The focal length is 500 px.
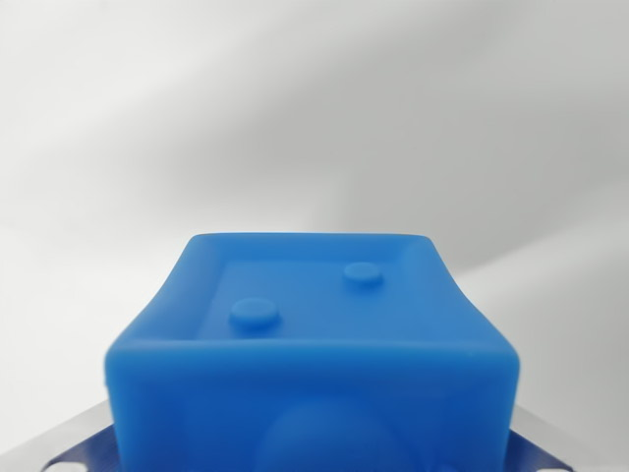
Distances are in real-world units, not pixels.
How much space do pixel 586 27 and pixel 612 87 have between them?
0.021 m

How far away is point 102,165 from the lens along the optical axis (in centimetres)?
16.9

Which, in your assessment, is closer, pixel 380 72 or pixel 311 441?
pixel 311 441

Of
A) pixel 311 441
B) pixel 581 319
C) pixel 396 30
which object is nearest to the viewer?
pixel 311 441

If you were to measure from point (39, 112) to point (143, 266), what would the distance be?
61 mm

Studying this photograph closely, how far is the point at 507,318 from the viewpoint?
0.606ft

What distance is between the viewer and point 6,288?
0.183 m

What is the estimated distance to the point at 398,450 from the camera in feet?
0.255

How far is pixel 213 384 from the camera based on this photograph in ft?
0.238

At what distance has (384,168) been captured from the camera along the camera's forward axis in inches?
6.65

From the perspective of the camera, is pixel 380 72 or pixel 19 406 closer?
pixel 380 72

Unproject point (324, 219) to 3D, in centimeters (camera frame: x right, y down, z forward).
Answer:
(0.1, -0.6, 17.5)

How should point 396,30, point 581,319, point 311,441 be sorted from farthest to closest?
point 581,319 → point 396,30 → point 311,441

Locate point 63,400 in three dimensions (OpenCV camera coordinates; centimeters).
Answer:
(-10.2, 6.4, 19.7)

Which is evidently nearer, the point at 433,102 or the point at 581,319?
the point at 433,102

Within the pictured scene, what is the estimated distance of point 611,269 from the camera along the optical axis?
0.179m

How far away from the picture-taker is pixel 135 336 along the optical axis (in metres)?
0.075

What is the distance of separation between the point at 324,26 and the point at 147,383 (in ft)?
0.403

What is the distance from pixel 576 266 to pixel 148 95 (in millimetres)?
158

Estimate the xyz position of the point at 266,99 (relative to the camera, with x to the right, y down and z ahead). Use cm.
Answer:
(-1.8, -4.5, 16.2)

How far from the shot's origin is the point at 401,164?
16.9 cm

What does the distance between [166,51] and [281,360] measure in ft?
0.403

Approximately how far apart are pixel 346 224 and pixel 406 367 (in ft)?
0.342
